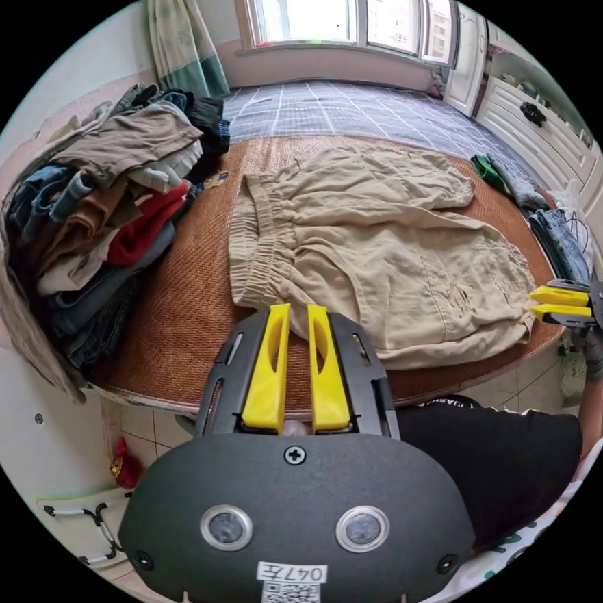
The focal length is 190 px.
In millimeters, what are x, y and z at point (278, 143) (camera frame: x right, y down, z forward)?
(-118, -858, 841)

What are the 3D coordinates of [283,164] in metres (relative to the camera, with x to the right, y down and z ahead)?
(-0.077, -0.615, 0.742)

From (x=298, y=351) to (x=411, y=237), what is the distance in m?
0.466

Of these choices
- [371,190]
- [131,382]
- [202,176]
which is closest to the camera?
[131,382]

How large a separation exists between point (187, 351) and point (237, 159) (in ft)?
2.932

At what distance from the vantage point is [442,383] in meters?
0.396

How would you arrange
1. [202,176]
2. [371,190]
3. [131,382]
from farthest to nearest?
[202,176]
[371,190]
[131,382]

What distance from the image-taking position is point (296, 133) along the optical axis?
0.890 m

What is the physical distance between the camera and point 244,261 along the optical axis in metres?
0.481

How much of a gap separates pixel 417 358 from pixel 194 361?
525 millimetres

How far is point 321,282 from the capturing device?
44.2cm

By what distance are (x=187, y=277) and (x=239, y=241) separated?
0.609 feet

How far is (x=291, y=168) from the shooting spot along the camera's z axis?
0.676 m

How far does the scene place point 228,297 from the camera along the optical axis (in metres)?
0.472

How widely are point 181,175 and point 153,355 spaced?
48.9 centimetres

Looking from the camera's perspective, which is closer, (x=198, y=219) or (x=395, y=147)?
(x=198, y=219)

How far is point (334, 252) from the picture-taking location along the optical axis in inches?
18.34

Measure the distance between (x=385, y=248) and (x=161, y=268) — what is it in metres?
0.678

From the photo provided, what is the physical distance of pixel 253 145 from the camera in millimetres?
829

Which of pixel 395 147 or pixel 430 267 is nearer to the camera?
pixel 430 267

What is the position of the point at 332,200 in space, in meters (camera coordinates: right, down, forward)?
(0.097, -0.314, 0.555)

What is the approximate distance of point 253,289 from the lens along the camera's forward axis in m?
0.408

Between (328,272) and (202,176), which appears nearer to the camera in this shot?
(328,272)
